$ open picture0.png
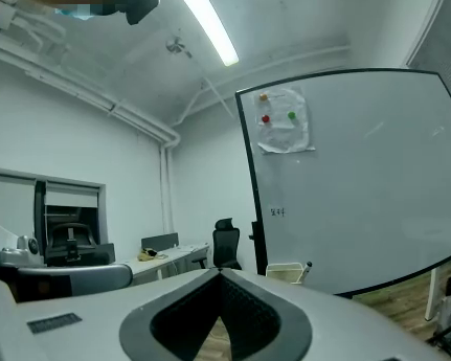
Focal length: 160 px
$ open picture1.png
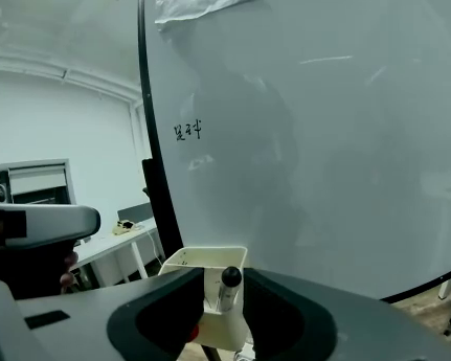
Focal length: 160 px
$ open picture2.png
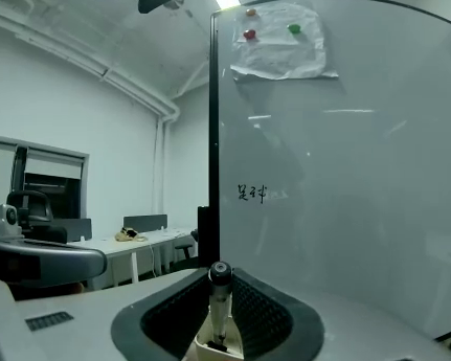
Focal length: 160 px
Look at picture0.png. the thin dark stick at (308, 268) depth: 0.38 meters
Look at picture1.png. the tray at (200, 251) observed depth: 0.24 meters
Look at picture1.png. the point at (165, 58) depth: 0.24 meters
